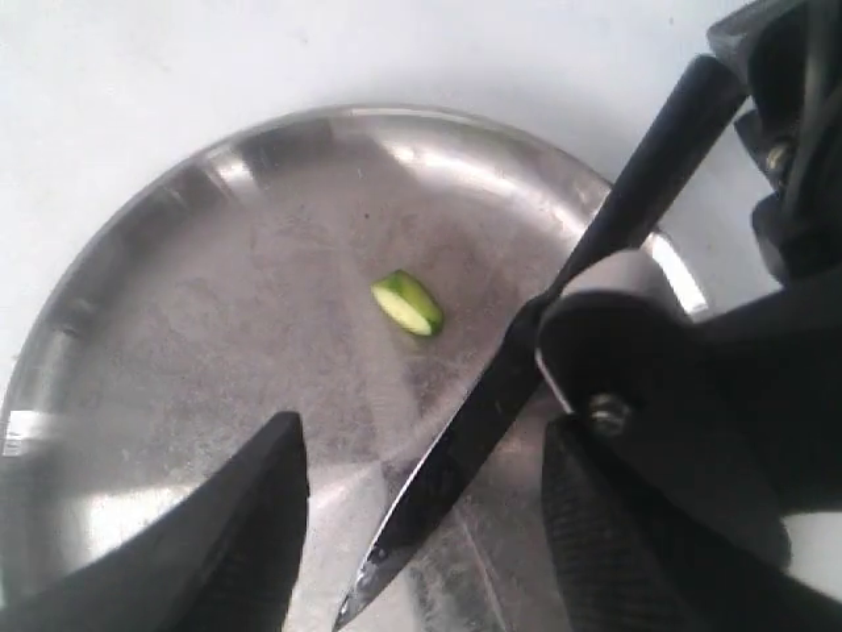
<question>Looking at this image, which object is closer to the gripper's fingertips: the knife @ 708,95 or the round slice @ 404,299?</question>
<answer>The round slice.</answer>
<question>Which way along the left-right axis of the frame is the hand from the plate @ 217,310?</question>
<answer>Right.</answer>
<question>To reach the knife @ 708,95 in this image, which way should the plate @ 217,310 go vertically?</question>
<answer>Up.</answer>
